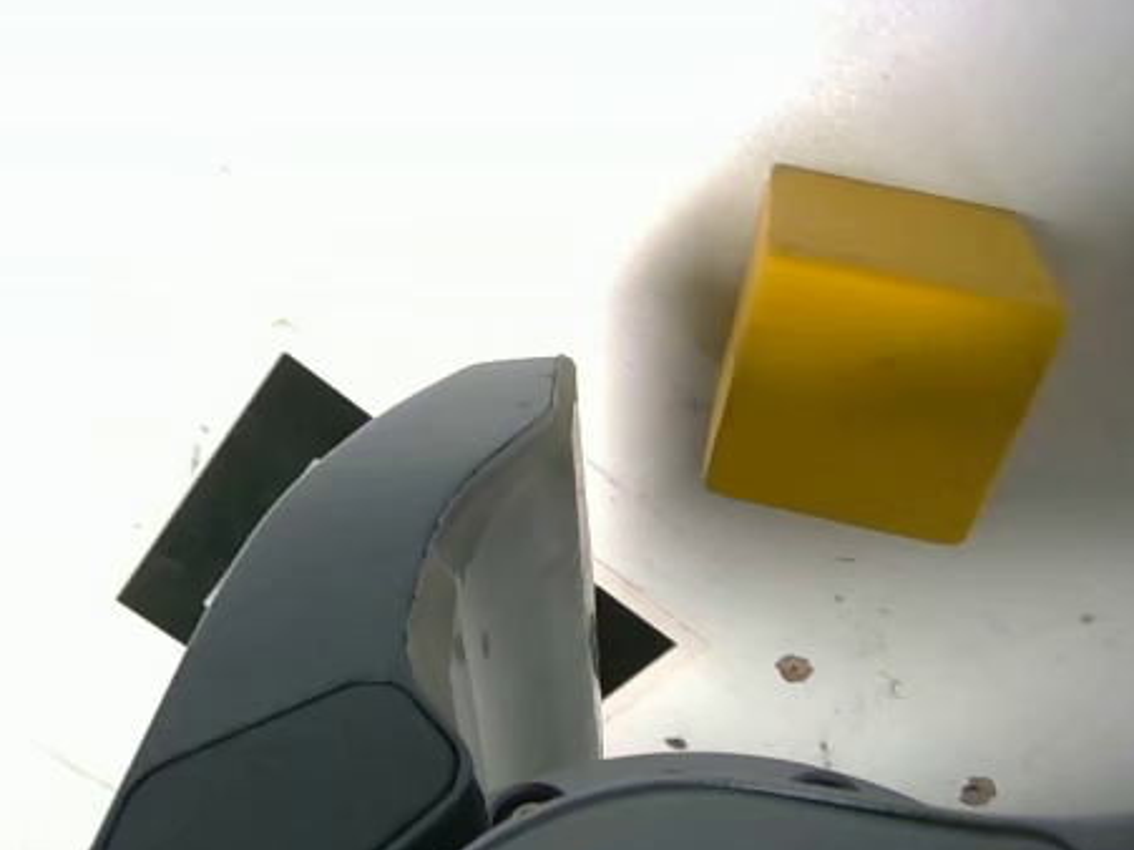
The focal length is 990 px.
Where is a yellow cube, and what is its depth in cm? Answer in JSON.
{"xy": [901, 318], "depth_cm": 13.0}
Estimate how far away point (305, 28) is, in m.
0.165
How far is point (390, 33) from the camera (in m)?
0.163
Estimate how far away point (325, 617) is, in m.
0.082
